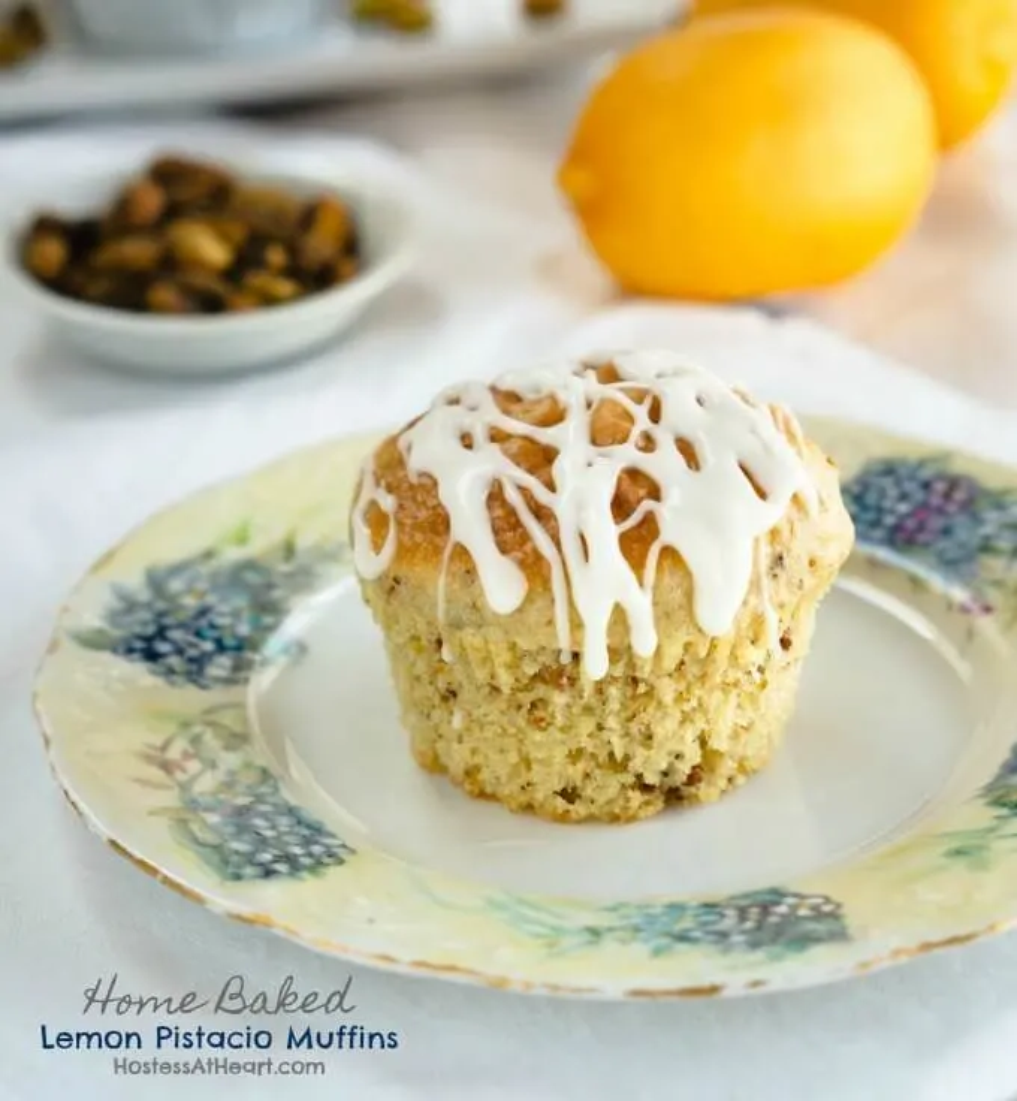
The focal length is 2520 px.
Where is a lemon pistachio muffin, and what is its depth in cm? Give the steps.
Position in the image: (598, 581)
Edge pixels: (392, 657), (836, 495)
Apparent span = √((836 - 392)² + (657 - 495)²) = 473 px
Real span ≈ 6.8 cm
Depth = focal length × real span / apparent span = 2520 × 6.8 / 473 = 36.2 cm
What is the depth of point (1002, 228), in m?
0.576
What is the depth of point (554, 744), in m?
0.365
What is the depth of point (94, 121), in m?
0.658
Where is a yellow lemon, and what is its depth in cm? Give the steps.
Position in the image: (753, 156)
Edge pixels: (567, 198), (932, 114)
Apparent span = √((932 - 567)² + (198 - 114)²) = 375 px
Real span ≈ 7.5 cm
Depth = focal length × real span / apparent span = 2520 × 7.5 / 375 = 50.4 cm
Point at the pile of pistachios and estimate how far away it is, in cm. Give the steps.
Position in the image: (195, 243)
Edge pixels: (21, 252), (356, 237)
Apparent span = √((356 - 21)² + (252 - 237)²) = 335 px
Real span ≈ 7.0 cm
Depth = focal length × real span / apparent span = 2520 × 7.0 / 335 = 52.7 cm
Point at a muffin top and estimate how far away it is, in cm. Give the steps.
Position in the image: (585, 491)
Edge pixels: (356, 504), (809, 477)
Apparent span = √((809 - 356)² + (504 - 477)²) = 454 px
Real span ≈ 6.5 cm
Depth = focal length × real span / apparent span = 2520 × 6.5 / 454 = 36.1 cm
